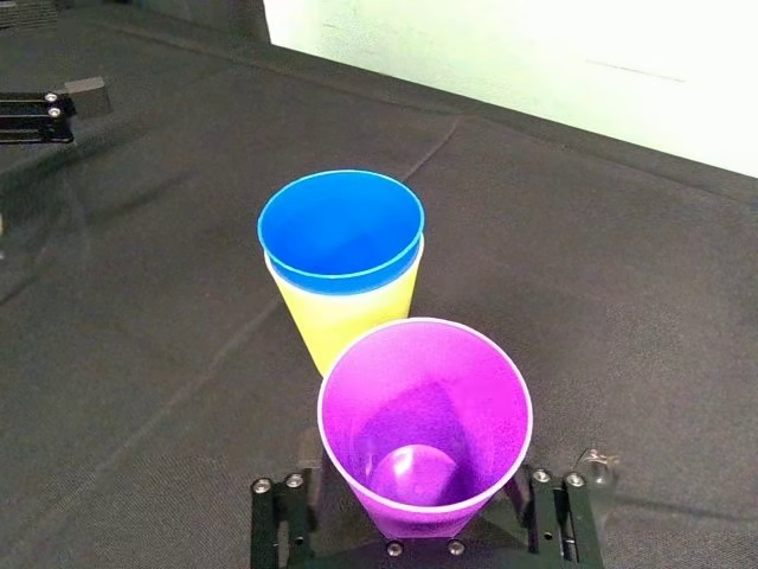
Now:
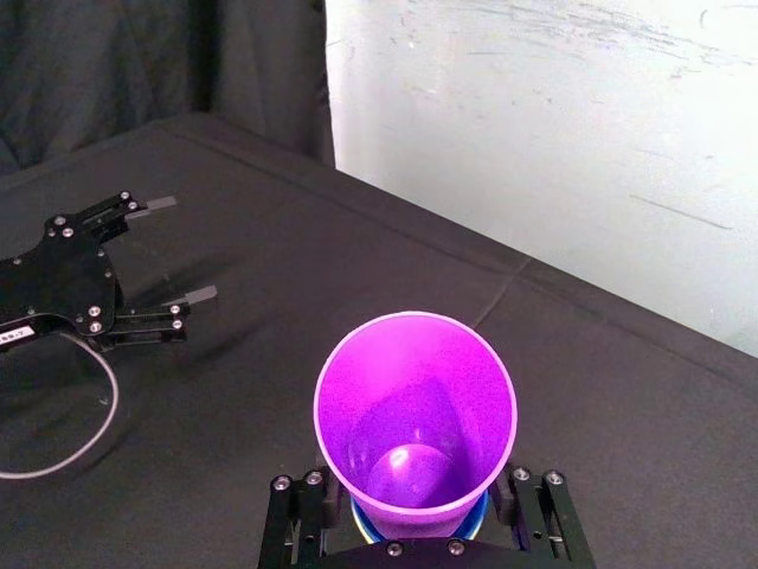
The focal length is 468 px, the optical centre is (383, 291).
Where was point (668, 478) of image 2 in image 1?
[635, 271]
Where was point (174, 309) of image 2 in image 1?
[52, 97]
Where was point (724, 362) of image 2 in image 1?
[687, 172]
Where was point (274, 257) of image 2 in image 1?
[200, 119]
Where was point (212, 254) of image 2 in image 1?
[130, 121]
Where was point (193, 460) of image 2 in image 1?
[108, 300]
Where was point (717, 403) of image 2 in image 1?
[682, 206]
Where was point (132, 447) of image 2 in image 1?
[35, 295]
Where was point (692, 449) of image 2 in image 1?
[658, 246]
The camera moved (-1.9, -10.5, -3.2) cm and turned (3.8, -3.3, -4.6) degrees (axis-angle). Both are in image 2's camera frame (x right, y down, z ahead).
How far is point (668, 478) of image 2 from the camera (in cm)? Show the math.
Match in image 1: (635, 271)
Lens distortion: small
With the camera's turn undone = (635, 271) rotated by (-3.8, 3.3, 4.6) degrees = (671, 324)
Disparity in y = 324 − 478 = -154 px
Pixels from centre = 324 − 291 = 33 px
Depth = (focal length × move down − pixels from centre × move ahead) / disparity = (468 × (-10.5) − 33 × (-3.2)) / (-154) = (-4914 − (-105.6)) / (-154) = -4808.4 / (-154) = 31.2 cm
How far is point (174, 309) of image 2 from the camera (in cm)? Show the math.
Match in image 1: (52, 97)
Lens distortion: small
With the camera's turn undone = (52, 97) rotated by (-3.8, 3.3, 4.6) degrees = (113, 116)
Disparity in y = 116 − 309 = -193 px
Pixels from centre = 116 − 291 = -175 px
Depth = (focal length × move down − pixels from centre × move ahead) / disparity = (468 × (-10.5) − (-175) × (-3.2)) / (-193) = (-4914 − 560) / (-193) = -5474 / (-193) = 28.4 cm
